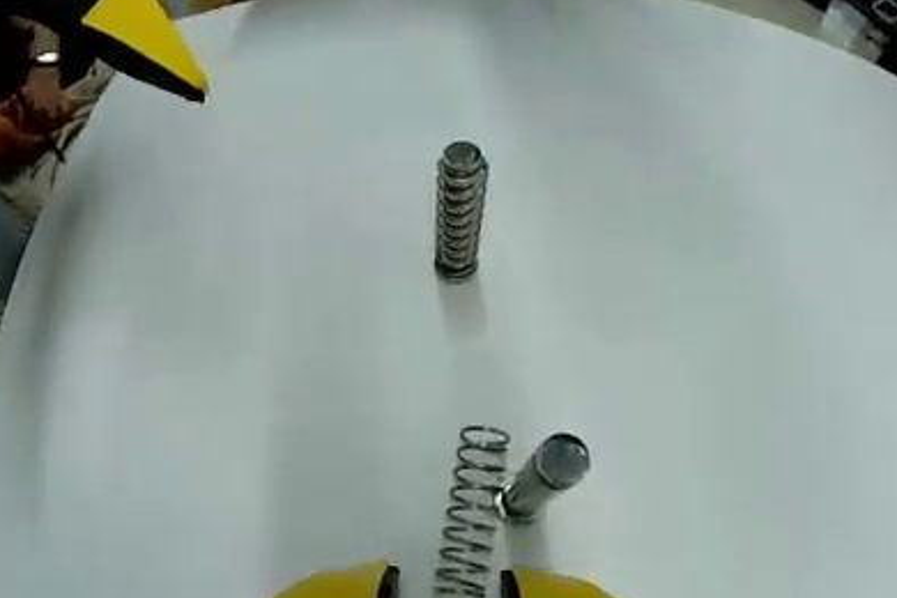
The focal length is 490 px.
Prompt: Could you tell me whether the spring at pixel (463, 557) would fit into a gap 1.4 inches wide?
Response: Yes.

